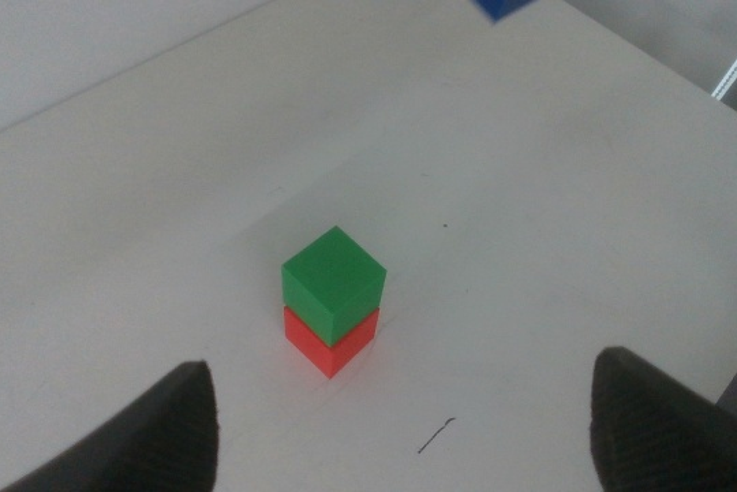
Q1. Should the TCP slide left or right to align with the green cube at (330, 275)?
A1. My answer: left.

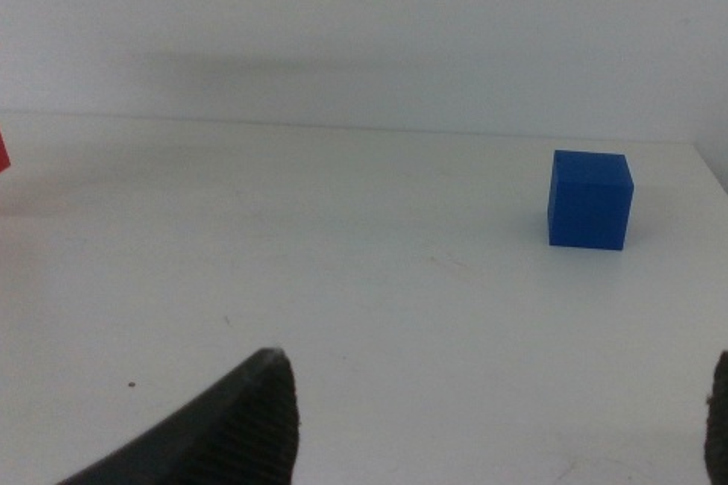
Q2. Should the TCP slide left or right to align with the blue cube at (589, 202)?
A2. My answer: right.

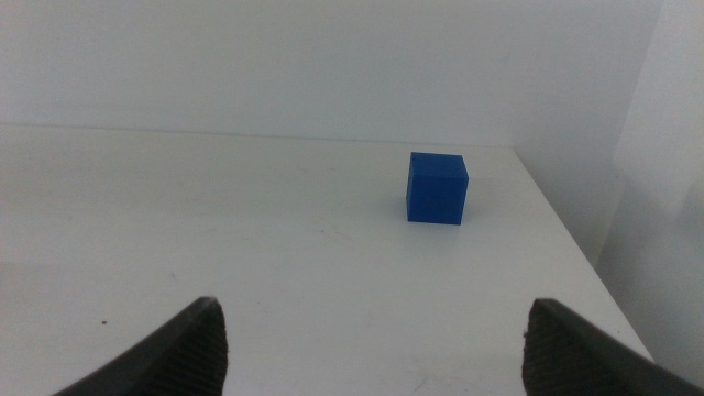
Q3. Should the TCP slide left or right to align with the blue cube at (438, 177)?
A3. My answer: right.

